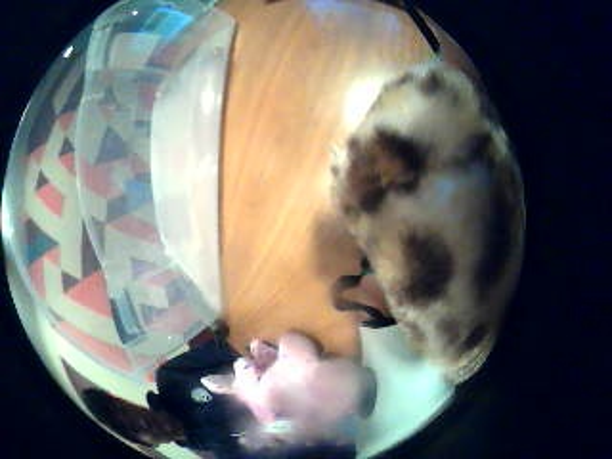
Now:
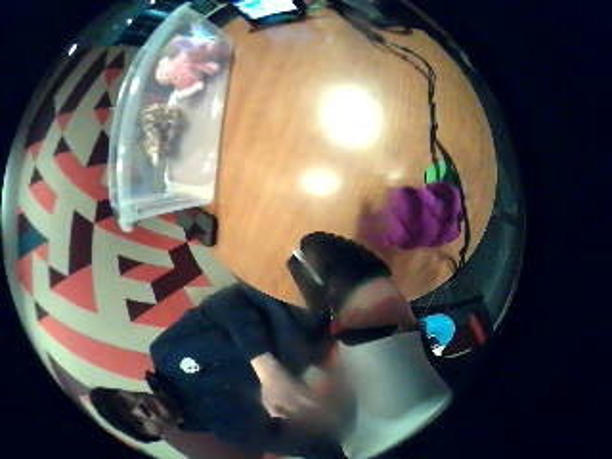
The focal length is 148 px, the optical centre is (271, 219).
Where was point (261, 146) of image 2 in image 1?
[290, 327]
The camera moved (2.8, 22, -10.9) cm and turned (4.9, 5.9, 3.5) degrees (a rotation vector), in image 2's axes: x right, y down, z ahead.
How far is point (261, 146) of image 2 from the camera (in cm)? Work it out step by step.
Same point in image 1: (290, 327)
Lens distortion: too large to triangulate
Depth by eye ~ 21.6 cm
